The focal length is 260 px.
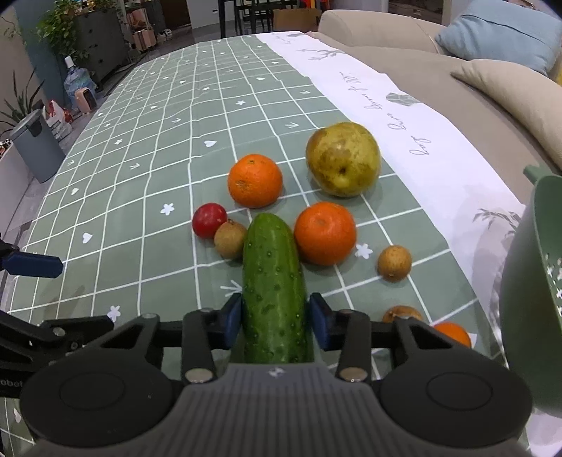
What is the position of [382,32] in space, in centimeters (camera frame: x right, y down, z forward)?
(32.7, -64.4, 59.1)

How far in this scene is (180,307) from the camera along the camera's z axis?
16.9 cm

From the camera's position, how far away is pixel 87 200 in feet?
0.834

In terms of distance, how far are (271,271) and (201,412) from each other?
0.322 feet

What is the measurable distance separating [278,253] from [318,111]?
0.241 meters

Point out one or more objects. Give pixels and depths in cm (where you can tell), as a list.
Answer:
- grey bin [33,147]
- green colander bowl [534,298]
- small red fruit [209,219]: 19.0 cm
- green cucumber [274,281]: 13.4 cm
- yellow-green pear [342,158]: 17.6 cm

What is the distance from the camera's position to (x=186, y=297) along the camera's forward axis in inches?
6.85

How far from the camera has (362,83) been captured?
0.367 metres

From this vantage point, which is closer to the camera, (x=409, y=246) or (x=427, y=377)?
(x=427, y=377)

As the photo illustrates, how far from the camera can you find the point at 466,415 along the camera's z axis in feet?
0.116

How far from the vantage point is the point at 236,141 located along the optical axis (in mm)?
281

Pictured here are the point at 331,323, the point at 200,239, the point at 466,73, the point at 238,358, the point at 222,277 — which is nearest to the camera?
the point at 331,323

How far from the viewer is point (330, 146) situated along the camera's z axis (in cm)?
17.8

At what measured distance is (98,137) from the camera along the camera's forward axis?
35.5 cm

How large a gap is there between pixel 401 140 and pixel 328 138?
141mm

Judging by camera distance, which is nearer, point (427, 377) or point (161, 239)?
point (427, 377)

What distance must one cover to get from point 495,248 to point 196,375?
24.2cm

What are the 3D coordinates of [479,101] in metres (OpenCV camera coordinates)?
(0.374, -0.253, 0.332)
